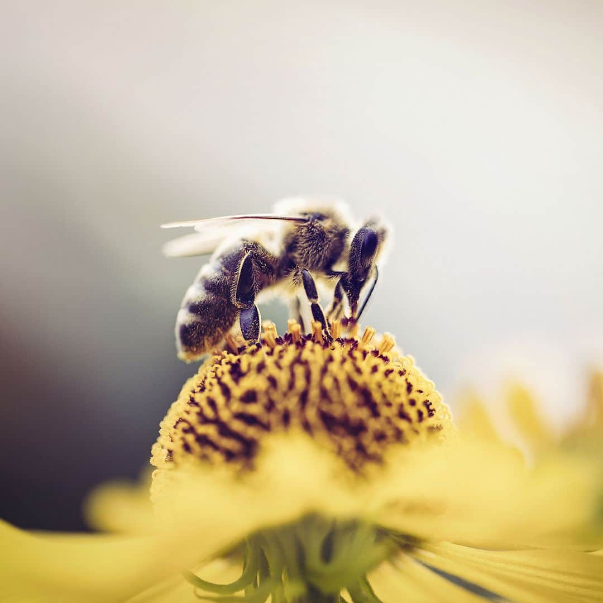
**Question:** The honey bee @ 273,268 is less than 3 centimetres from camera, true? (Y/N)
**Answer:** N

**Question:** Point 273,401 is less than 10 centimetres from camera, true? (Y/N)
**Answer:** Y

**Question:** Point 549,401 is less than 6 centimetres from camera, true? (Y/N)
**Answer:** N

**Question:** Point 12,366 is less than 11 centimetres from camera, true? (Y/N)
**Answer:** Y

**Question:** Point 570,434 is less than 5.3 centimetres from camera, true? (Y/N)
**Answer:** N

